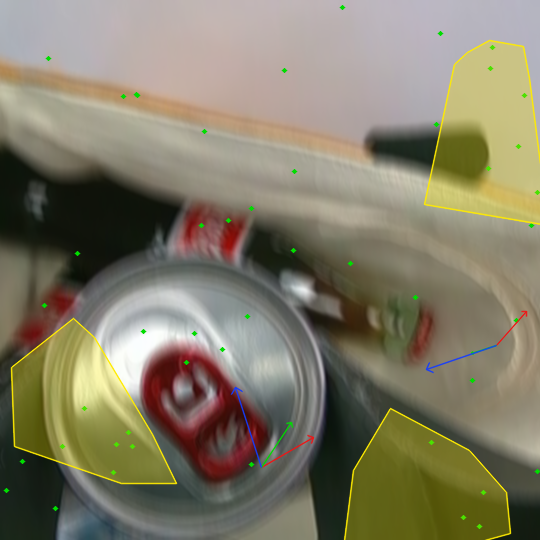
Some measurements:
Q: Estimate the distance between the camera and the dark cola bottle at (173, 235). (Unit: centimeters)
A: Measured from the camera, the dark cola bottle at (173, 235) is 30.3 cm away.
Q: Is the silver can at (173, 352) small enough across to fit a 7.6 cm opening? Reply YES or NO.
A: YES
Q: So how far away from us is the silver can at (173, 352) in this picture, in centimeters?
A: The scene depth at the silver can at (173, 352) is 10.9 cm.
